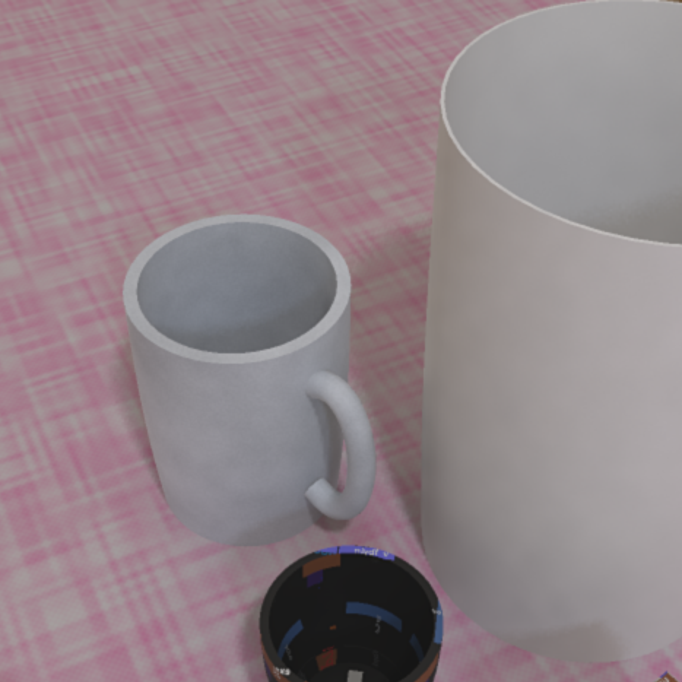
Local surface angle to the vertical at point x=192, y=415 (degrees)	1
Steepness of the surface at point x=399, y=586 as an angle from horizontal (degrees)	88
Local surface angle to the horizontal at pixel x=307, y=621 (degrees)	80
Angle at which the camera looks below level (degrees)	44
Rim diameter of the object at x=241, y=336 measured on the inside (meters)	0.069
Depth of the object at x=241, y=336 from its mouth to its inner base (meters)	0.100
